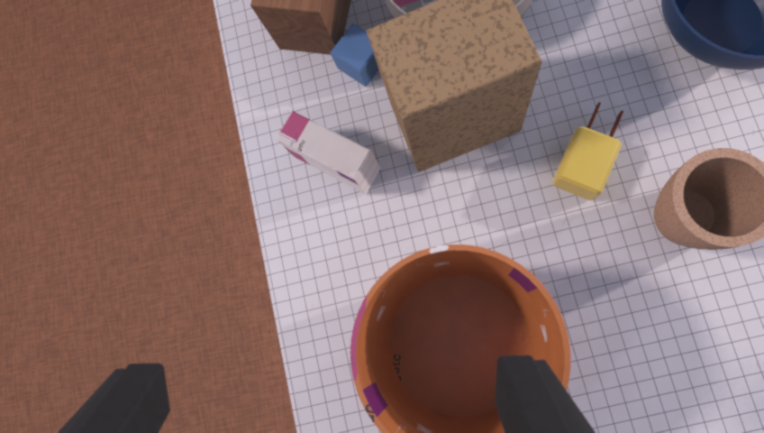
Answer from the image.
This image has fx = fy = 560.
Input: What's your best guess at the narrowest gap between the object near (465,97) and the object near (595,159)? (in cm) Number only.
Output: 2.7
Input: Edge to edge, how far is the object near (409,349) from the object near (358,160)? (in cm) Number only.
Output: 5.8
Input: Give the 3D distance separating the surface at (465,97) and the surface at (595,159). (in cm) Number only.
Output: 9.5
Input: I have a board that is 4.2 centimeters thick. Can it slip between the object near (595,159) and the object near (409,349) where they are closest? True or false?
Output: True.
